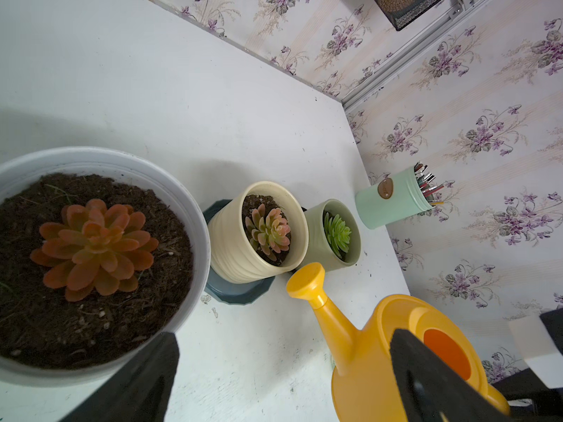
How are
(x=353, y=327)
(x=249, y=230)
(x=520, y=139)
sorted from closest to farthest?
(x=353, y=327) → (x=249, y=230) → (x=520, y=139)

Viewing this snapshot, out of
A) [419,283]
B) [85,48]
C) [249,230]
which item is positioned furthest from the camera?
[419,283]

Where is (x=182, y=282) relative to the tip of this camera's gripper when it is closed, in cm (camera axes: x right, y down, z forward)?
(-7.8, 0.2, 8.9)

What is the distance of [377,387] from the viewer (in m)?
0.20

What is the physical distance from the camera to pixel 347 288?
1.599 feet

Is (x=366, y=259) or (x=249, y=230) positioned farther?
(x=366, y=259)

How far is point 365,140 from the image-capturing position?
0.85 meters

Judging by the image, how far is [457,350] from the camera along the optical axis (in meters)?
0.21

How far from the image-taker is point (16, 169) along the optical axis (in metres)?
0.14

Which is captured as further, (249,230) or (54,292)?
(249,230)

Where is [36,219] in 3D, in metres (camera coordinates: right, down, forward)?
(-0.150, 0.005, 0.149)

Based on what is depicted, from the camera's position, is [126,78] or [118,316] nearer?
[118,316]

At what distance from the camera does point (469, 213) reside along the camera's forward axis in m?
0.65

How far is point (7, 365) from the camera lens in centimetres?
11.8

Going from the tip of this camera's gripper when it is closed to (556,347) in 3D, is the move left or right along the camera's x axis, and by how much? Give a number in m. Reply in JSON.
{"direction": "right", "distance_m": 0.170}

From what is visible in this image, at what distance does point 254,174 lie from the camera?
0.42 meters

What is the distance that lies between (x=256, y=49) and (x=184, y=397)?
648mm

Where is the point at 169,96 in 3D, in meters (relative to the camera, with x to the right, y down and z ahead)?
(-0.167, -0.160, 0.355)

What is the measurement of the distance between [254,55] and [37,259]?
1.980 ft

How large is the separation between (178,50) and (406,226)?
749 millimetres

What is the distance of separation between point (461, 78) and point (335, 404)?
0.81m

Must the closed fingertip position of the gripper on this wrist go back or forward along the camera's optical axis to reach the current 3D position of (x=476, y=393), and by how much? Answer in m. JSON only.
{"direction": "back", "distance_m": 0.033}

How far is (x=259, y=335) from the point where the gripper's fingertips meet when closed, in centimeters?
25.6

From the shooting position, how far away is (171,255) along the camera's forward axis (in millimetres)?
189

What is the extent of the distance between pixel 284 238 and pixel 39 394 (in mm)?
241

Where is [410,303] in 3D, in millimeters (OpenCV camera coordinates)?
(128, 86, 234)

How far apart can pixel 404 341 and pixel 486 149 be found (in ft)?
2.49
